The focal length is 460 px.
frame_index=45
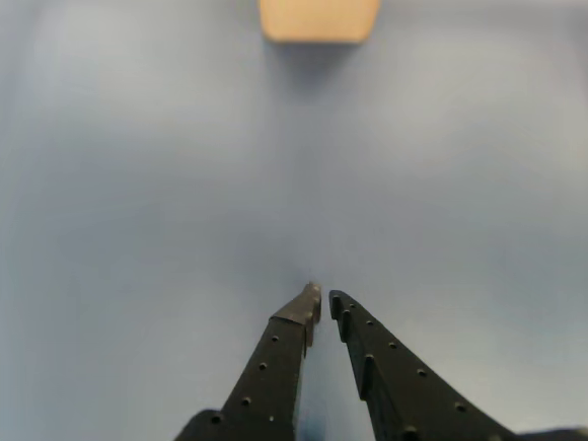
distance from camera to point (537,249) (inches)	6.0
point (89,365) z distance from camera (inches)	6.0
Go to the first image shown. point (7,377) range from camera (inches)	5.9
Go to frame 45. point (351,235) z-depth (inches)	6.2
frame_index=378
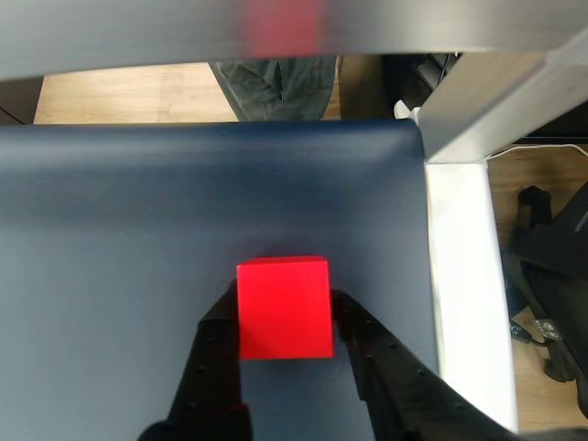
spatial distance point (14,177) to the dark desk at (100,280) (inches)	2.7
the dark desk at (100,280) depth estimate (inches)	7.0
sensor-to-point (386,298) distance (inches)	6.9
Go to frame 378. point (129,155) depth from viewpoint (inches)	7.2
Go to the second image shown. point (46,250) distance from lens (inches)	7.1
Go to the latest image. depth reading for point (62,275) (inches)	7.0
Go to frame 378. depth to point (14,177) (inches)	7.2
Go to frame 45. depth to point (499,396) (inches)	5.7
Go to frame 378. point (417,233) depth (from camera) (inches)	7.0
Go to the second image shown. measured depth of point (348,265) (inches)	6.9
